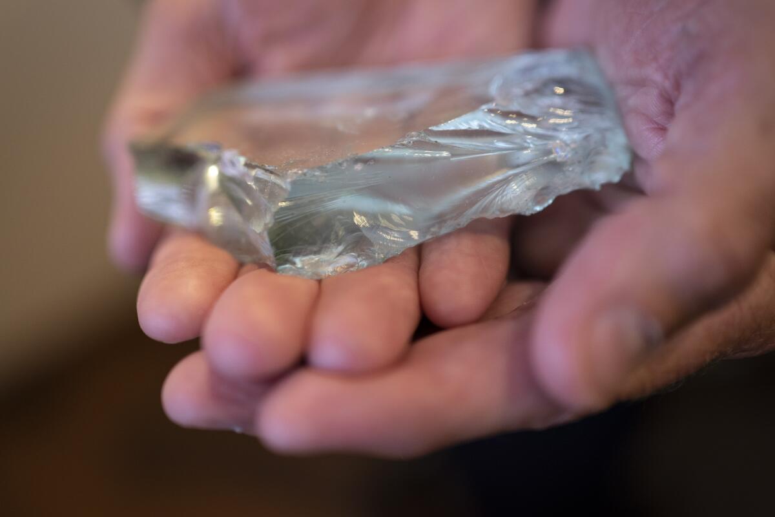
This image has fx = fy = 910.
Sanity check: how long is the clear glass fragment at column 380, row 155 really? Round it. 0.09 meters
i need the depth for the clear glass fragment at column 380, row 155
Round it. 0.16 meters
